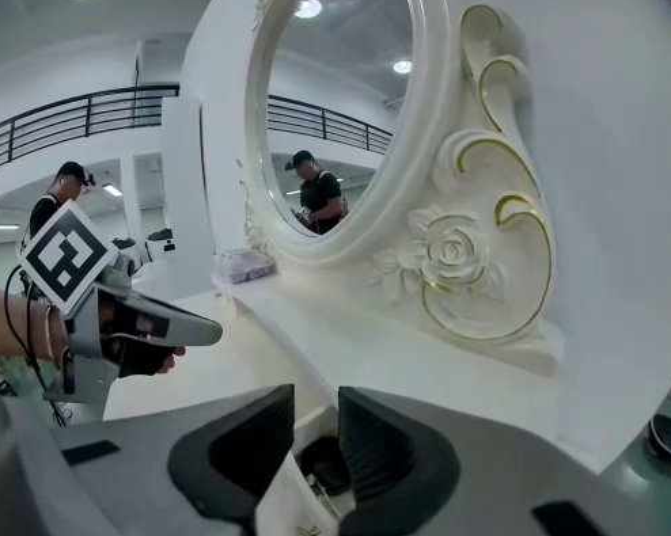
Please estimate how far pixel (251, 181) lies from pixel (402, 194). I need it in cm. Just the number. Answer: 41.2
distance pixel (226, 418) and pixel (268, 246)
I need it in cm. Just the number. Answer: 47.0
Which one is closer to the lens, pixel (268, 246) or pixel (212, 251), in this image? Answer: pixel (268, 246)
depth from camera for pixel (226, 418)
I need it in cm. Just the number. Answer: 5.9
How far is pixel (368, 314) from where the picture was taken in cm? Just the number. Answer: 27.6
